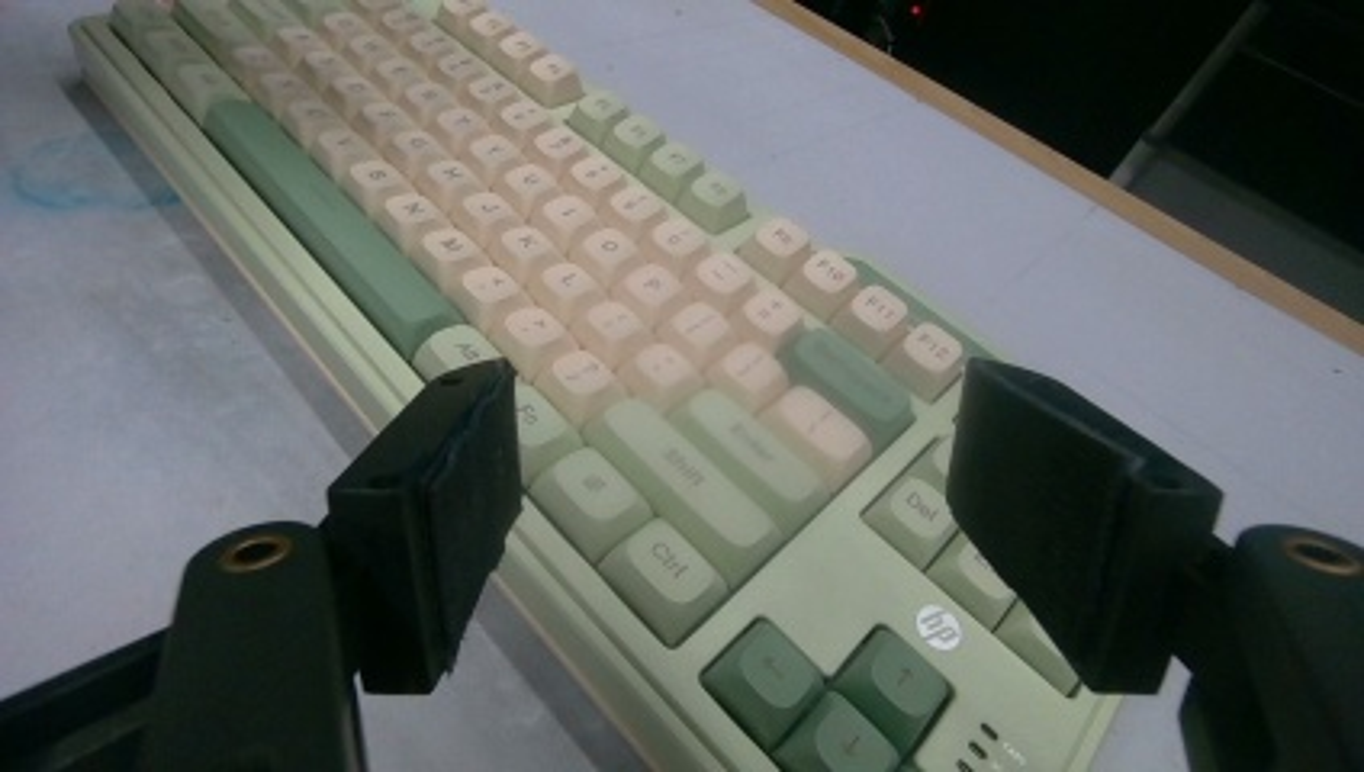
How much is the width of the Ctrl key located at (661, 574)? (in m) 0.021 m.
